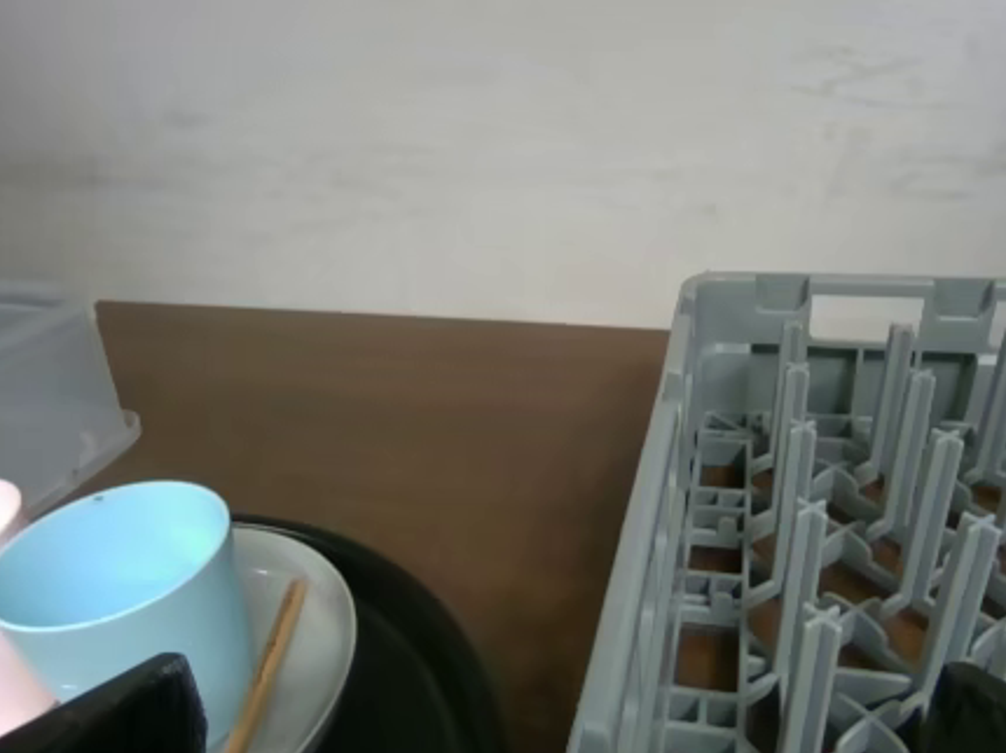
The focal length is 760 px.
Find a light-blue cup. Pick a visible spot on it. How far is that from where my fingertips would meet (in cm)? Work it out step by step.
Where the fingertips would meet: at (558, 697), depth ~ 9.5 cm
Light-blue cup: at (111, 583), depth ~ 27.9 cm
Forward = object depth - fingertip depth = 27.9 - 9.5 = 18.4 cm
Right of the fingertips ~ -16.6 cm
Down from the fingertips ~ 2.6 cm
Straight-line distance = sqrt(forward**2 + right**2 + down**2) = sqrt(18.4**2 + (-16.6)**2 + 2.6**2) = 24.9 cm
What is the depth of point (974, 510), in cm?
38.1
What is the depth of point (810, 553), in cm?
27.0
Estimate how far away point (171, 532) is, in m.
0.28
